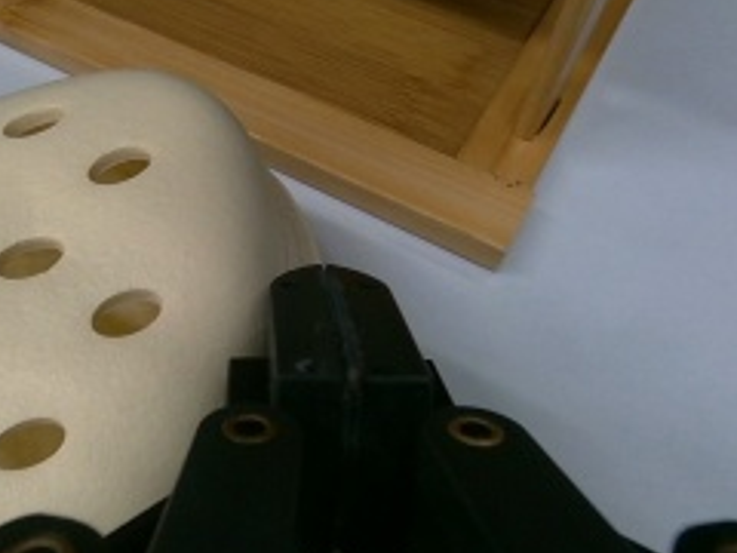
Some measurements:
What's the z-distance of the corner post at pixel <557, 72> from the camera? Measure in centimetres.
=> 17 centimetres
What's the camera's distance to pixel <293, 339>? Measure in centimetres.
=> 8 centimetres
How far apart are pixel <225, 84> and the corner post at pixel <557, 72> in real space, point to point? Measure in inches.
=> 3 inches
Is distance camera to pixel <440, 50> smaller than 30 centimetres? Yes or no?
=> Yes
